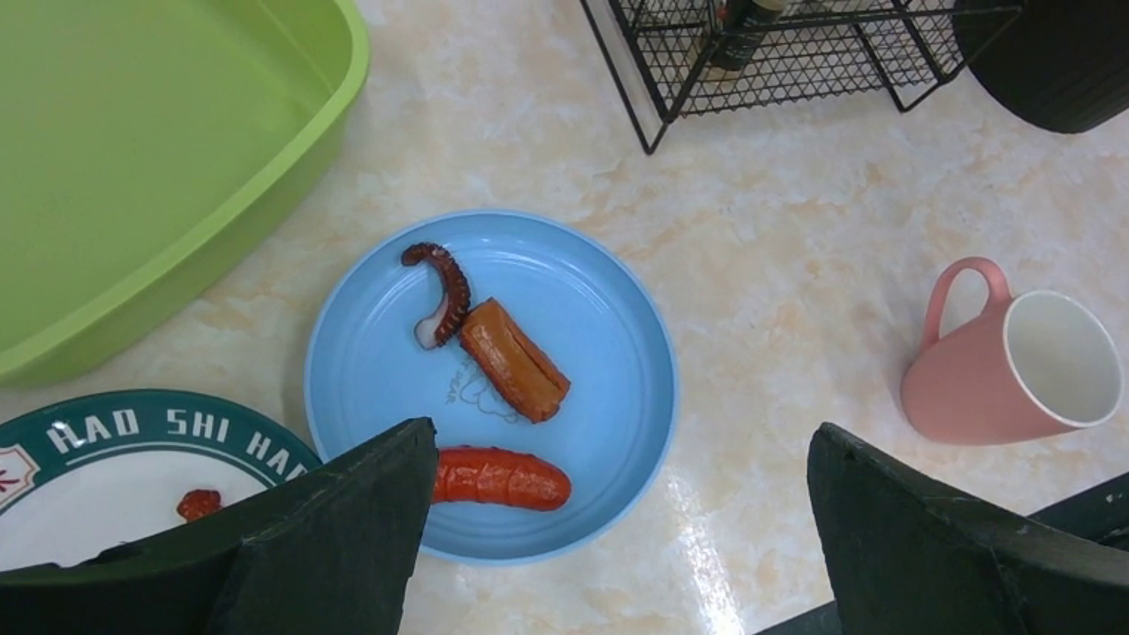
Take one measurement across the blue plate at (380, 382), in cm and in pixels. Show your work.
True span ~ 19.9 cm
Edges: (360, 260), (632, 504)
Apparent span = sqrt((632 - 360)**2 + (504 - 260)**2) = 365 px
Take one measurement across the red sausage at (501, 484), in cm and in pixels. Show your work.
True span ~ 2.7 cm
Edges: (500, 504), (504, 450)
Apparent span = sqrt((504 - 500)**2 + (504 - 450)**2) = 54 px
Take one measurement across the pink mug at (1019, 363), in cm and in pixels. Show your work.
True span ~ 9.4 cm
Edges: (994, 442), (1044, 290)
Apparent span = sqrt((1044 - 994)**2 + (442 - 290)**2) = 160 px
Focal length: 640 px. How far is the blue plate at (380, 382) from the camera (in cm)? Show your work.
Depth = focal length * true span / apparent span = 640 * 19.9 / 365 = 34.9 cm
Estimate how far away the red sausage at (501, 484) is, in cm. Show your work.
Depth = focal length * true span / apparent span = 640 * 2.7 / 54 = 32.0 cm
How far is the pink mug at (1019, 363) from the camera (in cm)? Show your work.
Depth = focal length * true span / apparent span = 640 * 9.4 / 160 = 37.6 cm
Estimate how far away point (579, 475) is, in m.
0.36
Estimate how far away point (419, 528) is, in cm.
13.9
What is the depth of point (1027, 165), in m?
0.56
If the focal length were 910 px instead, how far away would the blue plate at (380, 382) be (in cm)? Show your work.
Depth = focal length * true span / apparent span = 910 * 19.9 / 365 = 49.6 cm
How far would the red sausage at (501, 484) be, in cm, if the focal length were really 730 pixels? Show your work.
Depth = focal length * true span / apparent span = 730 * 2.7 / 54 = 36.5 cm
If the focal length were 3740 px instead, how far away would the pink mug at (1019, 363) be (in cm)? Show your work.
Depth = focal length * true span / apparent span = 3740 * 9.4 / 160 = 219.7 cm
